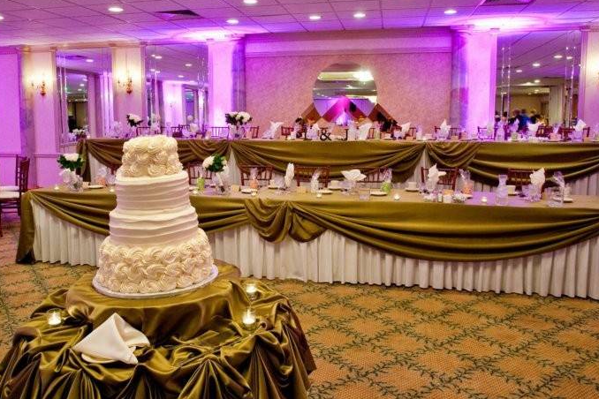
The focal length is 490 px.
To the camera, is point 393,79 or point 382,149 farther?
point 393,79

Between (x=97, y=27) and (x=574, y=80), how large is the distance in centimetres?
893

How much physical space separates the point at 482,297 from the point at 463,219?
2.41ft

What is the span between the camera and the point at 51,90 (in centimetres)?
1080

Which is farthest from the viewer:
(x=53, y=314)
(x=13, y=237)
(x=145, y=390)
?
(x=13, y=237)

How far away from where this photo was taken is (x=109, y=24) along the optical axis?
827cm

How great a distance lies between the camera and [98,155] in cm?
801

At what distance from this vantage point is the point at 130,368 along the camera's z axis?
180 centimetres

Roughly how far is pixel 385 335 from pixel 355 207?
4.31 ft

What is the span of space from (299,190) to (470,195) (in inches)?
69.8

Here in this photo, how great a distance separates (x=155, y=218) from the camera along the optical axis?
2115mm

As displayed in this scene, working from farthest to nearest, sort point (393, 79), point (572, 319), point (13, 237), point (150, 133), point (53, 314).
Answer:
1. point (393, 79)
2. point (150, 133)
3. point (13, 237)
4. point (572, 319)
5. point (53, 314)

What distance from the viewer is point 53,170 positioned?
11099mm

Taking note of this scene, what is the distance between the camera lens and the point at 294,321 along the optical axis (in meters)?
2.37

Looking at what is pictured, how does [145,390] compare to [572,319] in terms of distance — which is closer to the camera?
[145,390]

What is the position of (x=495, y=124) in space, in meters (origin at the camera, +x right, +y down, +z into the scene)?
(3.41, -1.31, 8.68)

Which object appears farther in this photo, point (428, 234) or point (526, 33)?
point (526, 33)

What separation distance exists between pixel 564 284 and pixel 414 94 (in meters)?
5.92

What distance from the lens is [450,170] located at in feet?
22.5

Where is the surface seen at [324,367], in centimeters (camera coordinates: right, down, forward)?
(16, 109, 327)

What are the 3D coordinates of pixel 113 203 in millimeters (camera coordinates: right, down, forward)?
(-1952, 41, 5045)

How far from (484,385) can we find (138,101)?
30.2ft

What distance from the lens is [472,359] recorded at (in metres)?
3.44
